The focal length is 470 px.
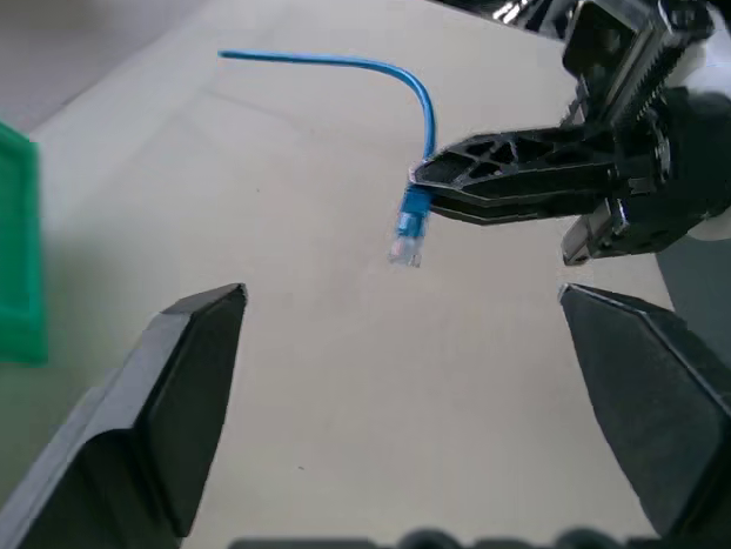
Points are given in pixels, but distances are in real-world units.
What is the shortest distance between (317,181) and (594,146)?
0.165 meters

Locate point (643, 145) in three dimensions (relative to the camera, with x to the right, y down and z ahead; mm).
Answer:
(96, -45, 157)

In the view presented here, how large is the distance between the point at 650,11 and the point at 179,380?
183 mm

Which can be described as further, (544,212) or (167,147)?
(167,147)

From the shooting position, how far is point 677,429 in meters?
0.068

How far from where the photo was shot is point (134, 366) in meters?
0.067

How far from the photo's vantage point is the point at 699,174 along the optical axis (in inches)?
5.85

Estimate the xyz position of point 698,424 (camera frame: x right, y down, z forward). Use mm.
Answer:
(47, 21, 64)

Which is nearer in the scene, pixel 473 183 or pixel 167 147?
pixel 473 183

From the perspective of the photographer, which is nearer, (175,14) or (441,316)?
(441,316)

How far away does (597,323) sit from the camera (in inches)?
3.61

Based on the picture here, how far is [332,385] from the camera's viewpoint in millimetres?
201

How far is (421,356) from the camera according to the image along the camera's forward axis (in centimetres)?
21.9

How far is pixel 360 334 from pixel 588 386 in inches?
5.37

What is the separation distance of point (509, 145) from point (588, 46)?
0.230ft

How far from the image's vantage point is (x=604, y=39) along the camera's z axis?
0.177 metres

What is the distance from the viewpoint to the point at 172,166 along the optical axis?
10.52 inches

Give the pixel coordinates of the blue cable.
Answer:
[413,216]
